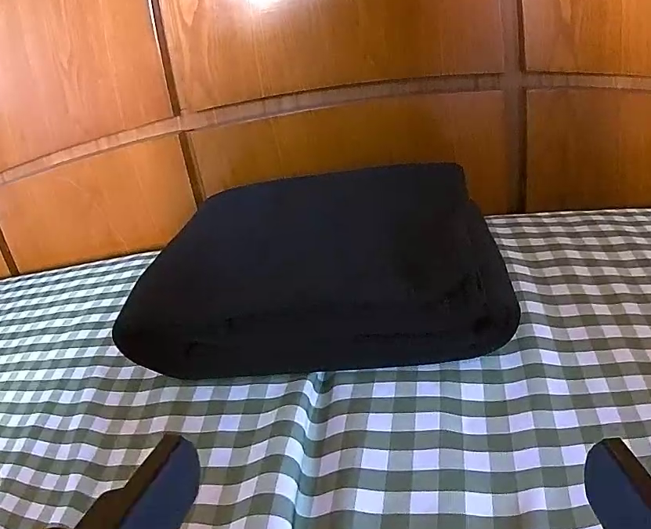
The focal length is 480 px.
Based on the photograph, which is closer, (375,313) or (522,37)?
(375,313)

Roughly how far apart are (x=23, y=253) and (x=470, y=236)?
62.9cm

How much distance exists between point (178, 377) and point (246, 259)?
4.12 inches

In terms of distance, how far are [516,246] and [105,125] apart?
1.617ft

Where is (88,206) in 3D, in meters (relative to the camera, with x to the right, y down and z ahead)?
(-0.318, -0.080, 0.580)

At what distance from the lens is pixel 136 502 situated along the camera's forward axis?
7.9cm

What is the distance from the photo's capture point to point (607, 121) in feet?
1.580

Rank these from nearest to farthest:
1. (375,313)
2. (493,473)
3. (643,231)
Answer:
(493,473), (375,313), (643,231)

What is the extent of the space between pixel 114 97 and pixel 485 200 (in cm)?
46.1

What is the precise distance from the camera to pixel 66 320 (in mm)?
482

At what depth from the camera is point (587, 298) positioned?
364mm

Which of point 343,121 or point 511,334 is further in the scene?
point 343,121

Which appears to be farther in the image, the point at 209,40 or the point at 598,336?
the point at 209,40

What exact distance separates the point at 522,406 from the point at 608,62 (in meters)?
0.419

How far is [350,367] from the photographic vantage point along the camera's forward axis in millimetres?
326

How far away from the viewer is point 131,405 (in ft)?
1.125

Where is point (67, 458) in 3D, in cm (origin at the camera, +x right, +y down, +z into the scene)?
(-19.9, 13.9, 30.1)

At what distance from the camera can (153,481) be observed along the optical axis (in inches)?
3.38

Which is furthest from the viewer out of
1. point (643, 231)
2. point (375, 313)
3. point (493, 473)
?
point (643, 231)

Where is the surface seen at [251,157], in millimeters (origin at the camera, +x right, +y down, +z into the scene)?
(-86, -123, 539)

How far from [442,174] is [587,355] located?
0.214 meters

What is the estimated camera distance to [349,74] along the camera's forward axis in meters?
0.487

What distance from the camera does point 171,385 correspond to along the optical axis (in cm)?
35.8
